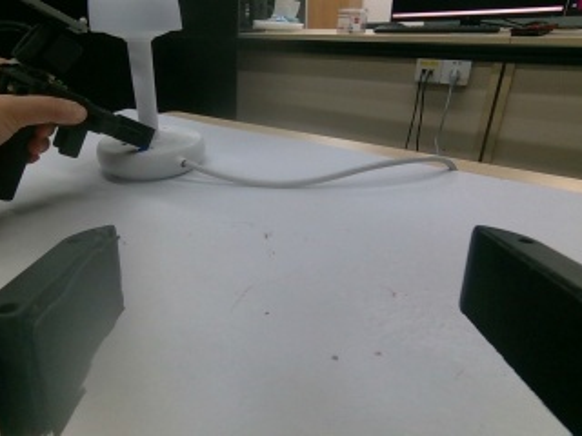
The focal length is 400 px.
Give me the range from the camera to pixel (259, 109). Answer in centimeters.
178.5 centimeters.
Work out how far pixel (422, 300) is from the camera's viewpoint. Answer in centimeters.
23.7 centimeters.
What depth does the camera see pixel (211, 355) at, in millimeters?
195 millimeters.
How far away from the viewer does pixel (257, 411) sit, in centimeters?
16.8 centimeters.
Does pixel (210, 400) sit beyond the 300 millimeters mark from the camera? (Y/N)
N.
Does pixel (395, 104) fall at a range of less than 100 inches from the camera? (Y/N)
Y.
